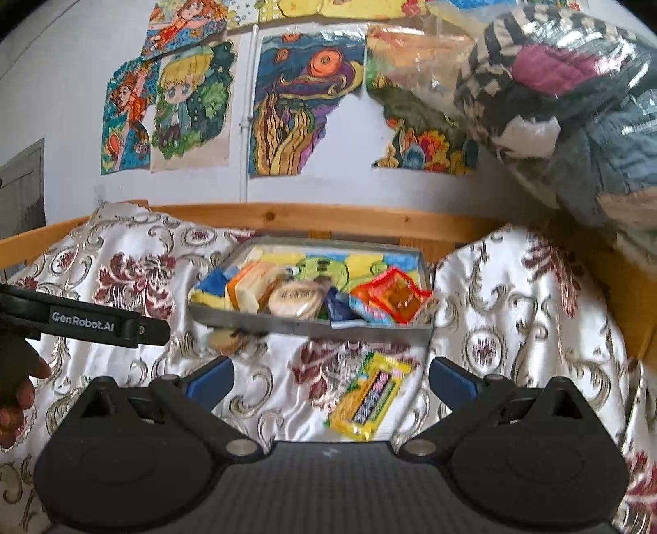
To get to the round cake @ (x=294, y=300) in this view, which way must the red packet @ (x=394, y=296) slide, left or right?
left

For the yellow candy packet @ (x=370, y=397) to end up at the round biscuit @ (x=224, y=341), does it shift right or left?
left

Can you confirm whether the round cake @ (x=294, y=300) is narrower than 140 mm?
Yes.

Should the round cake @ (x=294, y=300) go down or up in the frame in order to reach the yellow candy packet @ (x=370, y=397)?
down

